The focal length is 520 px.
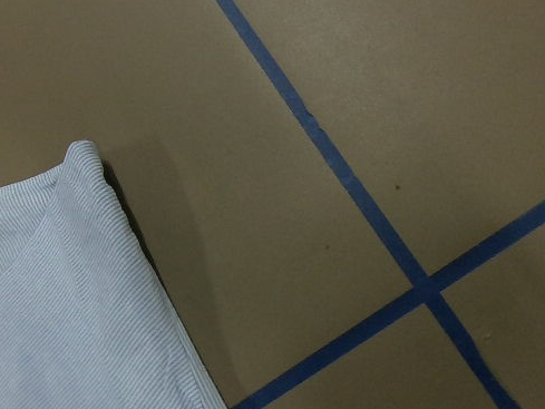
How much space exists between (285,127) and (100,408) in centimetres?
21.4

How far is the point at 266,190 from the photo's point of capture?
33.0 centimetres

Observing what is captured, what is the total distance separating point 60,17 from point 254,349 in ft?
0.98

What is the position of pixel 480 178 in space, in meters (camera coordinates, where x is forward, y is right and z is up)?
(0.292, 0.119, 0.015)

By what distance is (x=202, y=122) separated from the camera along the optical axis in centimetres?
35.2

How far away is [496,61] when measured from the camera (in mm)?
300

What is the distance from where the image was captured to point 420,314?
289 mm

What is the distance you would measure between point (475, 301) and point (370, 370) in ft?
0.23

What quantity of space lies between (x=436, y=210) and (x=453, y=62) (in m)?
0.09

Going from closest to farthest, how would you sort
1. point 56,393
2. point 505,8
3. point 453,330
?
point 453,330 < point 505,8 < point 56,393

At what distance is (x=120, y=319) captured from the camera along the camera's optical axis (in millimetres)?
321

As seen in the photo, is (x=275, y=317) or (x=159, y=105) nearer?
(x=275, y=317)

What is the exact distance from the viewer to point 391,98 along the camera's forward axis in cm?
31.5

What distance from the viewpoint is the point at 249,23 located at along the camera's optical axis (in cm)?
35.5

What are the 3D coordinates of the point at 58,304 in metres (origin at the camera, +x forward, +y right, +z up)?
(0.356, -0.146, -0.069)

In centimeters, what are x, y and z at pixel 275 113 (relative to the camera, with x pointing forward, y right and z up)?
(33.7, 0.2, 6.0)

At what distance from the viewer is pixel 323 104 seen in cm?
32.8

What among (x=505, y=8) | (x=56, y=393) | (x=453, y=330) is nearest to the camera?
(x=453, y=330)

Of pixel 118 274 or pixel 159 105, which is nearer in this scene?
pixel 118 274

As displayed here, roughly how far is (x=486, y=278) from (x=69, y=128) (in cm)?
30.4

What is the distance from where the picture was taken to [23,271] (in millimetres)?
371

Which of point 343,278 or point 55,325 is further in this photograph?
point 55,325

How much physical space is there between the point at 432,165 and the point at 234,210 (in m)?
0.13
